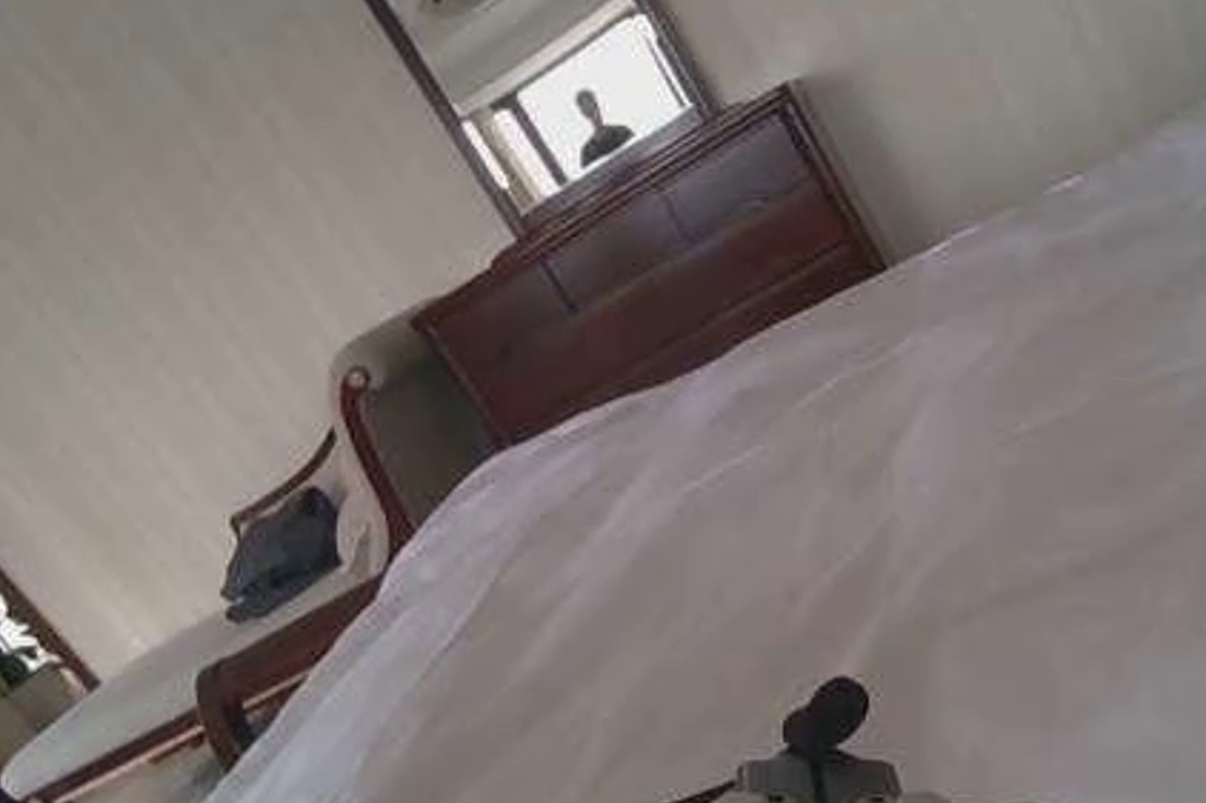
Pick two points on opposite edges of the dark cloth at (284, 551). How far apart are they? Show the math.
Real span ~ 39.9 cm
Opposite edges: (224, 588), (336, 520)
Span in the image = sqrt((336 - 224)**2 + (588 - 520)**2) = 131 px
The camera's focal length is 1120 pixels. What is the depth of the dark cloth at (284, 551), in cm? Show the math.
Distance = focal length * real span / span in the image = 1120 * 39.9 / 131 = 341.1 cm
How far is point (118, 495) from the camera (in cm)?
385.9
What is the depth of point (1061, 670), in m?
0.419
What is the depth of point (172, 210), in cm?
344.7
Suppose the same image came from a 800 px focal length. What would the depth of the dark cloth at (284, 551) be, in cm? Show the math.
Distance = focal length * real span / span in the image = 800 * 39.9 / 131 = 243.7 cm
